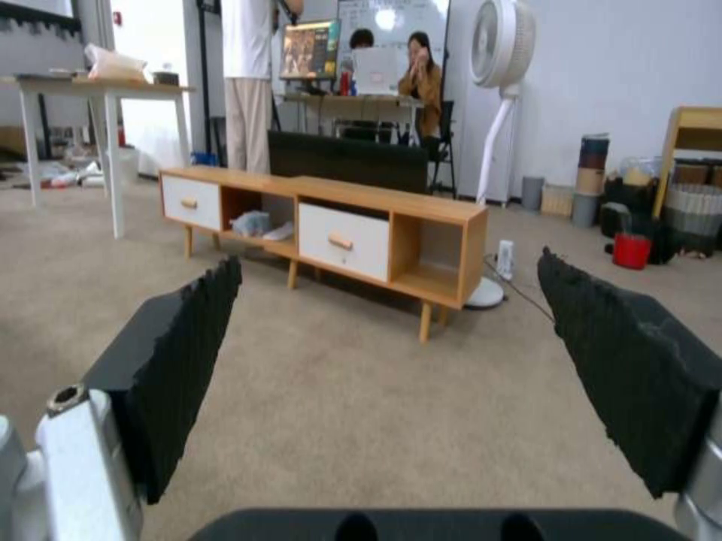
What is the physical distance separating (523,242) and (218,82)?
325.3cm

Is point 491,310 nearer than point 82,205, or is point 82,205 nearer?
point 491,310

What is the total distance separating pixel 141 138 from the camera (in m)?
4.114

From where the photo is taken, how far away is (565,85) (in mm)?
3681

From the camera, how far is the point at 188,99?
3637 millimetres

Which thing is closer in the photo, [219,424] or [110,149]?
[219,424]

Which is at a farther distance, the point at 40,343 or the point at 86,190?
the point at 86,190

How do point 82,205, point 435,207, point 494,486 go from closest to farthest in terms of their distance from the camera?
point 494,486
point 435,207
point 82,205

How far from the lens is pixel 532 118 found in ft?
12.733

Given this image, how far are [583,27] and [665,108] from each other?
927 millimetres

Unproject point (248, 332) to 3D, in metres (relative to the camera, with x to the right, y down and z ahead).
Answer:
(-0.439, 0.180, 1.432)

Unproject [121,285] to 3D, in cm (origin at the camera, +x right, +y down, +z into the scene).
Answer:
(-114.2, 5.1, 174.0)

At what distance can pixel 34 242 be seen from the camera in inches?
86.99

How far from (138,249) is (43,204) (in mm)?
1622

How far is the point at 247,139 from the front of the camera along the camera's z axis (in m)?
2.565

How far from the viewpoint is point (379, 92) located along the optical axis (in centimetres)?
270.4

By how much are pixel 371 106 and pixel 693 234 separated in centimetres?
243.8

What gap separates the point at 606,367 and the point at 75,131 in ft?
21.575

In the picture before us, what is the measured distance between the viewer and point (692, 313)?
176.3 cm

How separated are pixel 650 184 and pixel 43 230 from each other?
14.479 ft

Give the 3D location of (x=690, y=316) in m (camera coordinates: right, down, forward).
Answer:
(1.563, 0.163, 1.729)

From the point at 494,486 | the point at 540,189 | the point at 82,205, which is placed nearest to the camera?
the point at 494,486

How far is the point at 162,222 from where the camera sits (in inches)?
107.44
